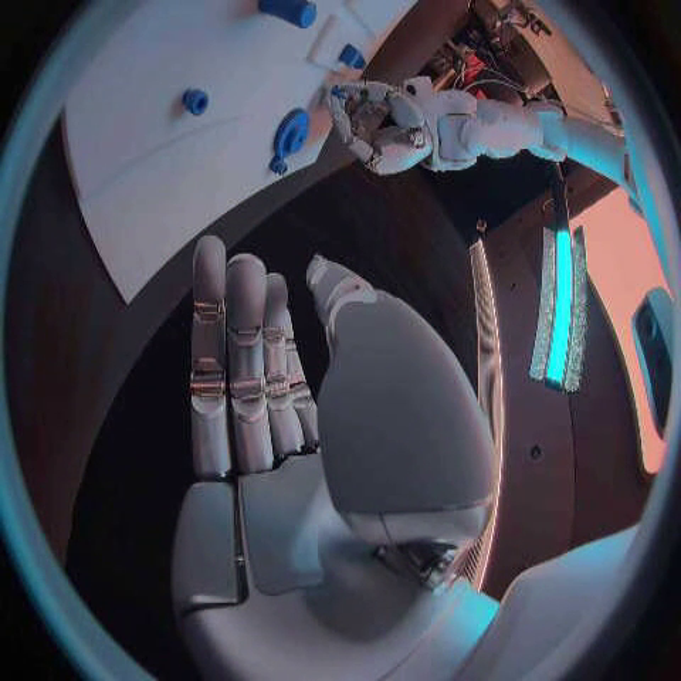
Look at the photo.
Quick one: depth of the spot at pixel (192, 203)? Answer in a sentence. Along the camera's viewing axis, the spot at pixel (192, 203) is 14 centimeters out.
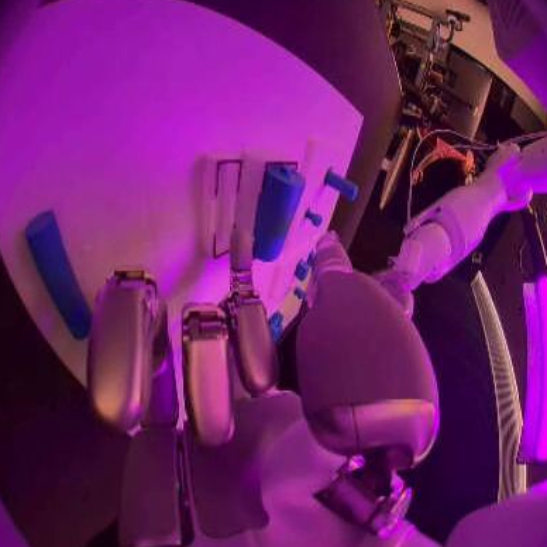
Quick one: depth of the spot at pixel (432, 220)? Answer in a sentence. Along the camera's viewing axis, the spot at pixel (432, 220) is 32 centimeters out.
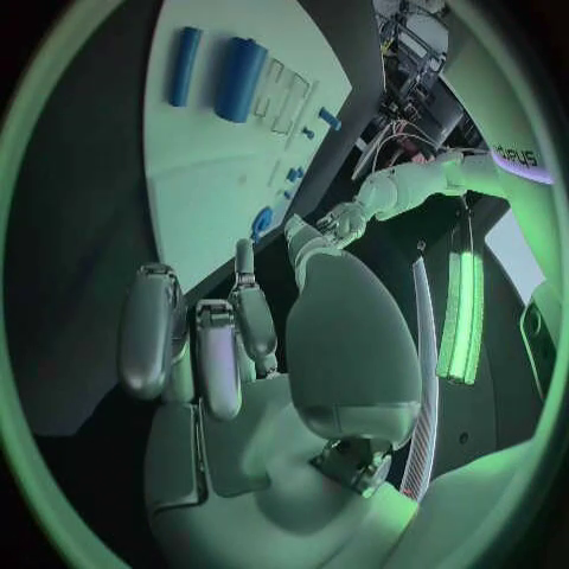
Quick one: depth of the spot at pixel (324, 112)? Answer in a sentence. Along the camera's viewing axis, the spot at pixel (324, 112) is 22 centimeters out.
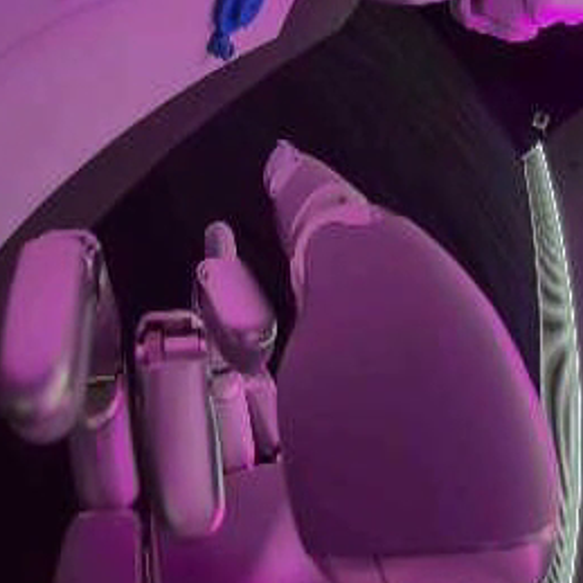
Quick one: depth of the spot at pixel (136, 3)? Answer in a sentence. Along the camera's viewing axis, the spot at pixel (136, 3) is 14 centimeters out.
